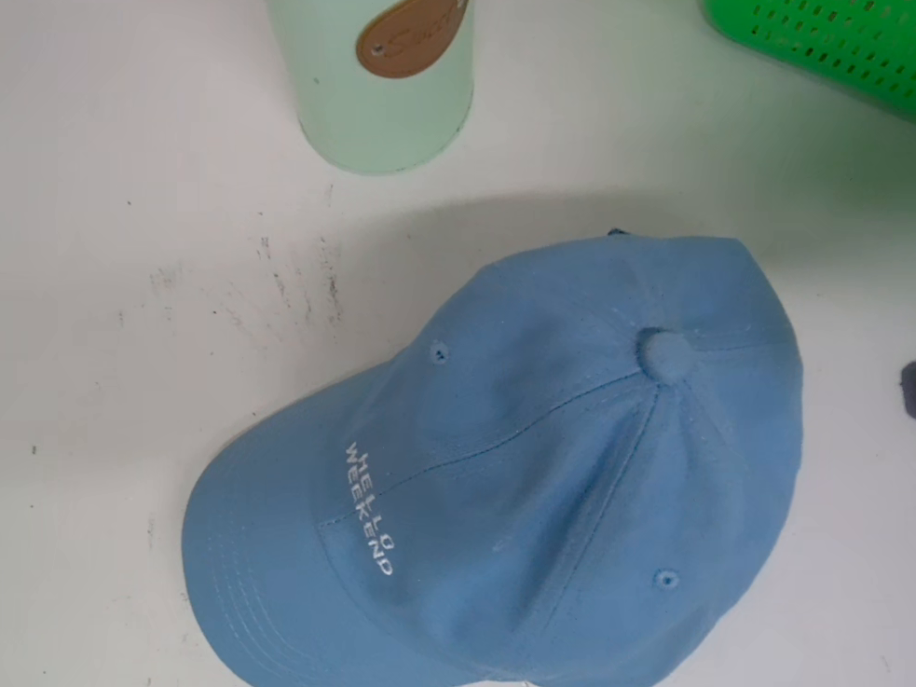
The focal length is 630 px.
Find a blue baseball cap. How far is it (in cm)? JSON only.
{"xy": [512, 506], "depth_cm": 20.1}
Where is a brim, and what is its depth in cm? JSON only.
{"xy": [283, 623], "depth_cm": 27.3}
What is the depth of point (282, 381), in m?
0.341
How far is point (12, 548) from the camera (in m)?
0.337
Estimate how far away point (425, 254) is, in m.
0.349
